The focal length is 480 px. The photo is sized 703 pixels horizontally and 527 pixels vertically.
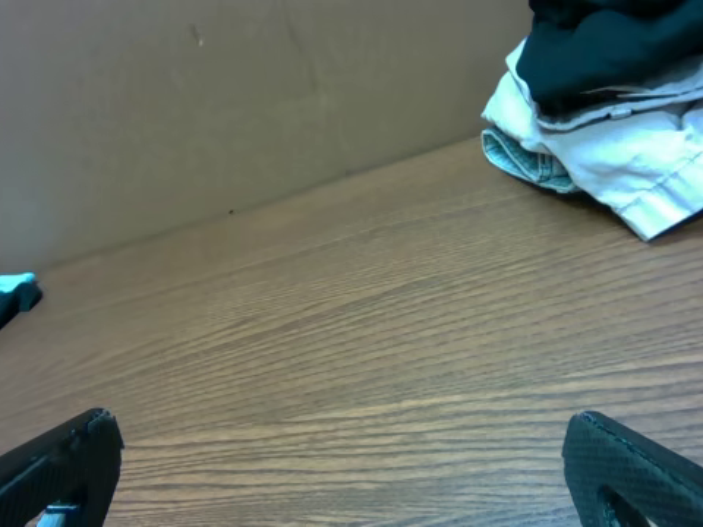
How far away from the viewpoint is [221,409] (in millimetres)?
348

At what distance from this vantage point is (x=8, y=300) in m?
0.65

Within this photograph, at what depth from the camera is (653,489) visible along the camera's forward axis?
0.07 meters

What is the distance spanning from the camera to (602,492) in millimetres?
83

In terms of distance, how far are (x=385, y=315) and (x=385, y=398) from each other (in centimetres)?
8.1

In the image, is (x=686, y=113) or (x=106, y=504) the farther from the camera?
(x=686, y=113)

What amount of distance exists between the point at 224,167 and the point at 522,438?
0.51 meters

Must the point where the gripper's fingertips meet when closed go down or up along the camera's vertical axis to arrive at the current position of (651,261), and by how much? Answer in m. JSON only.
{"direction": "up", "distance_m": 0.036}

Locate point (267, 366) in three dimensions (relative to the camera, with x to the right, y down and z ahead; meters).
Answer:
(-0.066, 0.081, 0.370)

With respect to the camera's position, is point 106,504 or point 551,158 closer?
point 106,504

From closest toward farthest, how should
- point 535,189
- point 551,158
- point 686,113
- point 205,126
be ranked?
point 686,113, point 551,158, point 535,189, point 205,126

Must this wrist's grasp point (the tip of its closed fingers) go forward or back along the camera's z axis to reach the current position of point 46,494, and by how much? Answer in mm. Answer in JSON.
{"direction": "back", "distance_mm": 24}

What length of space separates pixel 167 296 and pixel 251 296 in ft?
0.42

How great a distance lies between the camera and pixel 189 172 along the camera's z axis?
2.075 ft

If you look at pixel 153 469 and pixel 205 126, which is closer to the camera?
pixel 153 469

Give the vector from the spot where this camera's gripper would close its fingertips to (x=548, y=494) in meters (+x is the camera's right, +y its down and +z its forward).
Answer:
(0.094, 0.073, 0.127)

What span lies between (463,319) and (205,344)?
230mm

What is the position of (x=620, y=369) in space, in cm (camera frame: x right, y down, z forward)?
(14.6, 5.8, 26.0)

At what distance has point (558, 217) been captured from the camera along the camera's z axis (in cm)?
39.1

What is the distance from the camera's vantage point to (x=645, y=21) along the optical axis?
30.1 cm

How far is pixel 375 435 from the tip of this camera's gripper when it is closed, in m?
0.20

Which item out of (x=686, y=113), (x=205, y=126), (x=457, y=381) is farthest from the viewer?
(x=205, y=126)

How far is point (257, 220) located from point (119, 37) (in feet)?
0.85

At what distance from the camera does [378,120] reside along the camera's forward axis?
0.58 metres

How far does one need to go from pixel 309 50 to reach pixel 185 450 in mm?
424

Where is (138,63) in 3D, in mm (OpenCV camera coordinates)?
(-246, -231, 539)

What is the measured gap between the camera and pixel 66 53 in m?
0.53
